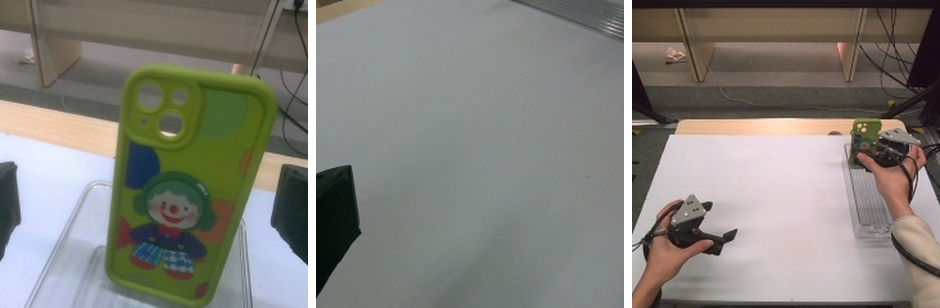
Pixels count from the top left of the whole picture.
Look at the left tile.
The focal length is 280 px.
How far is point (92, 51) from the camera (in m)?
2.28
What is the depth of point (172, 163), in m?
0.15
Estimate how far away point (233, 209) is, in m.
0.16
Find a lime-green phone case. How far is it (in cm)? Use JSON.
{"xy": [191, 193], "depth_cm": 15.8}
